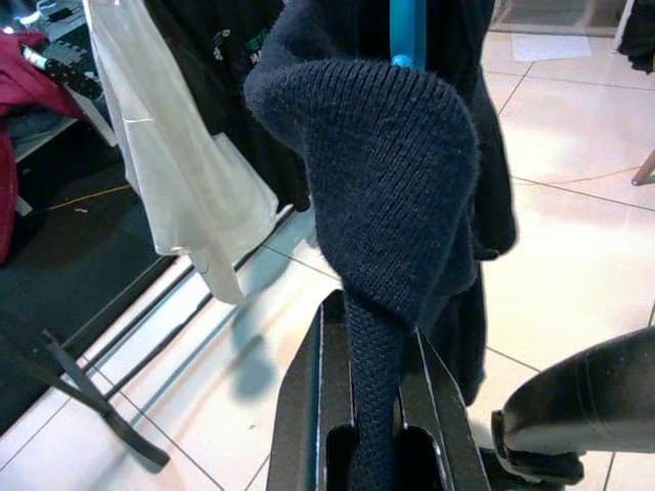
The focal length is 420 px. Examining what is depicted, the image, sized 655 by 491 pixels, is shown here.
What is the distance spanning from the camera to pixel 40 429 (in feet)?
3.217

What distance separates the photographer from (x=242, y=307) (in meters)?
1.094

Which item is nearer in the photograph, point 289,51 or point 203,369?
point 289,51

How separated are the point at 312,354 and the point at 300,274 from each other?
1.061 metres

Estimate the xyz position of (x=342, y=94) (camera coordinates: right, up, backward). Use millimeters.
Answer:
(2, 25, -68)

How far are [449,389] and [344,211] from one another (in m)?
0.035

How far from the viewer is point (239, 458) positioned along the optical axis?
86.6 centimetres

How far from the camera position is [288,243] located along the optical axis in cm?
121.2

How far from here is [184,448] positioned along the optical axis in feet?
2.940

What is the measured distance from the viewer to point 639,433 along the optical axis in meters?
0.334

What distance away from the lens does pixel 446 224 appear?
7.0cm

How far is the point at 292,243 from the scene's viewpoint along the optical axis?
1210 millimetres

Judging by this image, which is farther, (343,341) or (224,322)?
(224,322)

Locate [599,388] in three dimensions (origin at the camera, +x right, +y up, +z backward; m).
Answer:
(0.231, -0.123, -0.356)

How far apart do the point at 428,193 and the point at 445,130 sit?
0.034ft

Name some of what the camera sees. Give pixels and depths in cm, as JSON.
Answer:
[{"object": "sweater", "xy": [399, 184], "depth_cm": 6.7}]

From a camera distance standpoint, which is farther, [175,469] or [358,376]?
[175,469]

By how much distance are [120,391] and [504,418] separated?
0.883m
